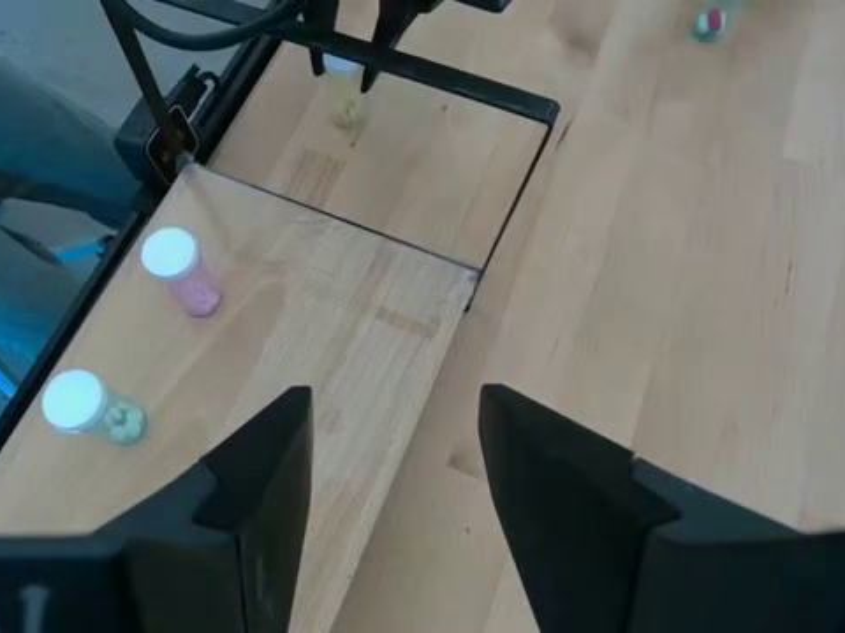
**Question:** Discarding the one that sits lower in the picture, which of the yellowish bottle at (344, 108) or the small white-capped medicine bottle at (83, 407) is kept?
**Answer:** the yellowish bottle

**Question:** If I exchange the positions of the small white-capped medicine bottle at (83, 407) and the yellowish bottle at (344, 108), which way does the yellowish bottle at (344, 108) travel in this photo, right or left?
**Answer:** left

**Question:** Switching this landscape shot to portrait by rotating it 90 degrees to the right, is the yellowish bottle at (344, 108) above or below the pink bottle at (173, 257)?
**Answer:** below

**Question:** If the camera fired its flash, would the yellowish bottle at (344, 108) catch more of that light than the small white-capped medicine bottle at (83, 407)?
**Answer:** no

**Question:** Were both items moved onto the same ray from the camera without changing their distances, which would be the occluder, the pink bottle at (173, 257) or the yellowish bottle at (344, 108)?
**Answer:** the pink bottle

**Question:** If a scanner read this picture from top to bottom, which of the small white-capped medicine bottle at (83, 407) or the yellowish bottle at (344, 108) would get scanned last?
**Answer:** the small white-capped medicine bottle

